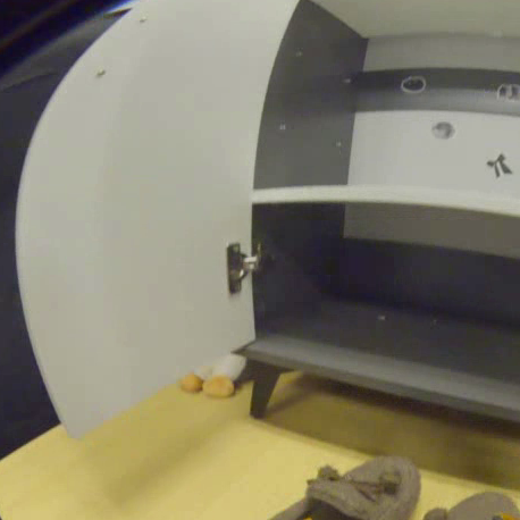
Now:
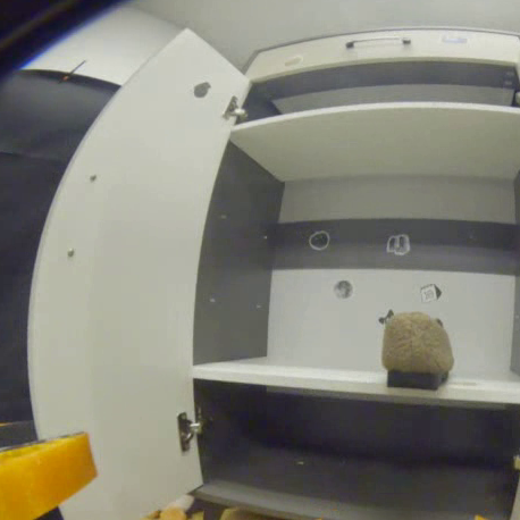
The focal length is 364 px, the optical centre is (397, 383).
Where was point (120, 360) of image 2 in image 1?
[154, 178]
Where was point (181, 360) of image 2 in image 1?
[237, 183]
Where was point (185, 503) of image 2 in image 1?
[233, 368]
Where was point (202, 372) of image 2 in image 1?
[265, 196]
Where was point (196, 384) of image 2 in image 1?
[256, 211]
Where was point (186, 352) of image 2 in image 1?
[245, 175]
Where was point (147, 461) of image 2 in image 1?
[179, 307]
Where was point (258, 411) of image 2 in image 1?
[333, 264]
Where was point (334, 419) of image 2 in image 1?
[425, 277]
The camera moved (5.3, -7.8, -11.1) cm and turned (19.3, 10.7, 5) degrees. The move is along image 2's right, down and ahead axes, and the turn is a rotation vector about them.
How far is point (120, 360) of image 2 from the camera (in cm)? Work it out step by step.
In image 1: (154, 178)
Lens distortion: too large to triangulate
Depth: about 33.2 cm
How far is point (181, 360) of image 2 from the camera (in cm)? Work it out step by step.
In image 1: (237, 183)
Lens distortion: too large to triangulate
Depth: about 44.2 cm
